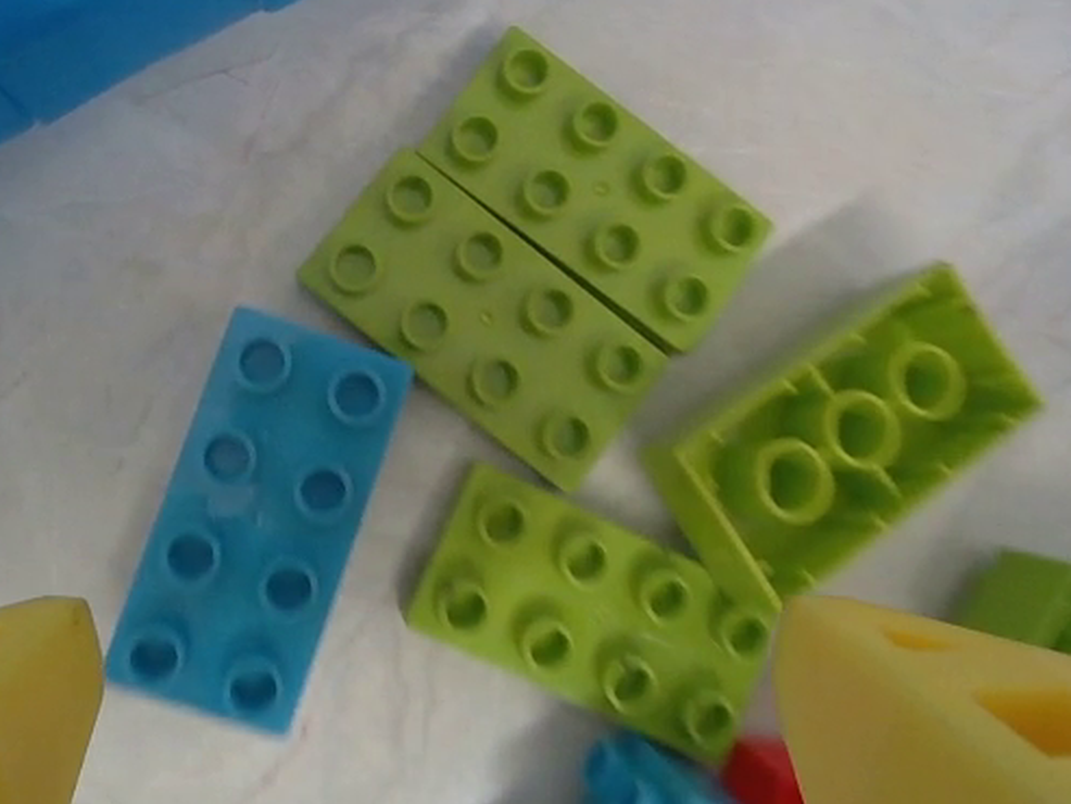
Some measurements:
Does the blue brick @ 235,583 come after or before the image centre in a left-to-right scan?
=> before
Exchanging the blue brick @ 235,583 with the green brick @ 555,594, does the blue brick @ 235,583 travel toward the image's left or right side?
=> right
